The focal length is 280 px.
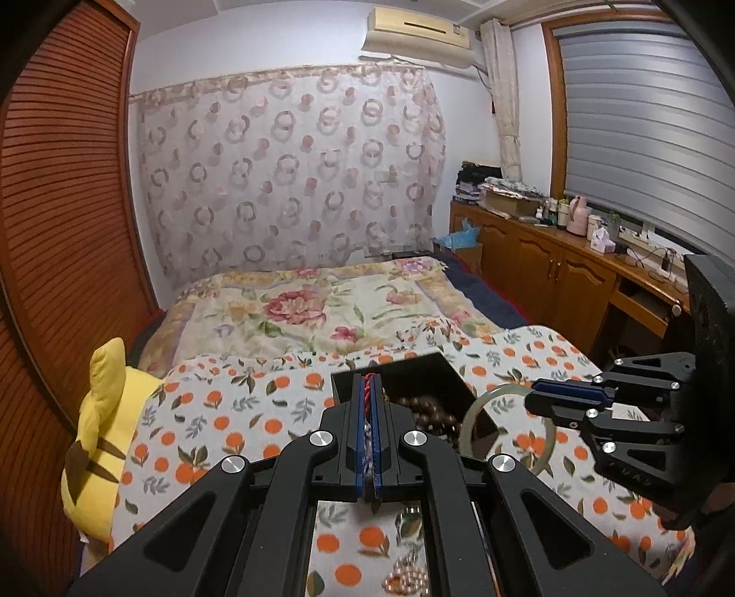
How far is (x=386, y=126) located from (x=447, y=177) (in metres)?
0.669

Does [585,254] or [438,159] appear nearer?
[585,254]

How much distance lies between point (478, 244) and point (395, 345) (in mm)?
1370

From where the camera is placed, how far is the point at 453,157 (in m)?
1.997

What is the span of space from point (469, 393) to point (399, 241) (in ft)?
6.733

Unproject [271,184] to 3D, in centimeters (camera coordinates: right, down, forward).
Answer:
(-67.6, -90.0, 176.3)

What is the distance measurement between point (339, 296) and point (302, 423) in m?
0.916

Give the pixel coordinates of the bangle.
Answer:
(477,409)

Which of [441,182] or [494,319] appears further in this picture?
[441,182]

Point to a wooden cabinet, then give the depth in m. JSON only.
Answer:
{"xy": [551, 266], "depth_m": 1.330}

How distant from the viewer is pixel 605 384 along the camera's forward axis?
13.2cm

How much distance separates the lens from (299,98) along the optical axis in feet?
4.959

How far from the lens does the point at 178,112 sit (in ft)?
4.140

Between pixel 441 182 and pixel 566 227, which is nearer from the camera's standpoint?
pixel 566 227

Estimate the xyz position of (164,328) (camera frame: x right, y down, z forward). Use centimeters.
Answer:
(-77.1, 5.8, 87.1)

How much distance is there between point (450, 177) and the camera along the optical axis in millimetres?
2079

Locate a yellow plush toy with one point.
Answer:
(102, 413)

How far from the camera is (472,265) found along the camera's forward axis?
74.76 inches

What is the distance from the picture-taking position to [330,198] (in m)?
1.935

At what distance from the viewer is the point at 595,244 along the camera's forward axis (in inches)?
42.68

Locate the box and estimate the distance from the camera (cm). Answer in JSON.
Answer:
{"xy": [426, 367], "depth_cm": 31.7}
